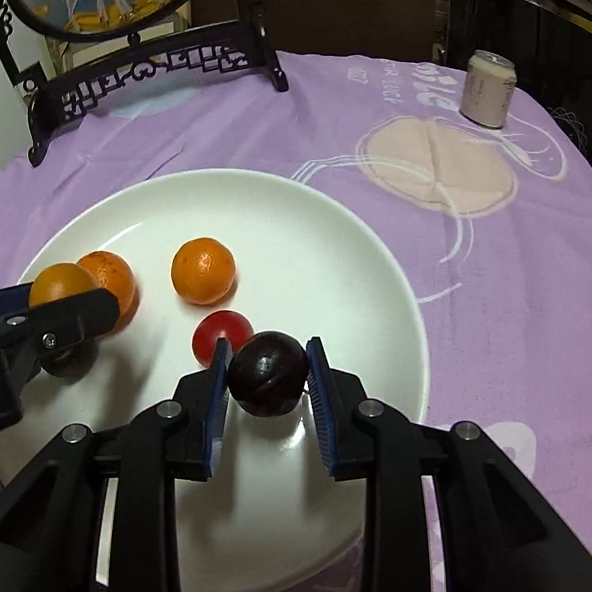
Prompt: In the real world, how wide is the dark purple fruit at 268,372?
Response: Around 27 mm, I'd say.

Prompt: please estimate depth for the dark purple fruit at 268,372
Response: Maybe 103 mm.

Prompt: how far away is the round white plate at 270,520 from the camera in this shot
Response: Depth: 113 mm.

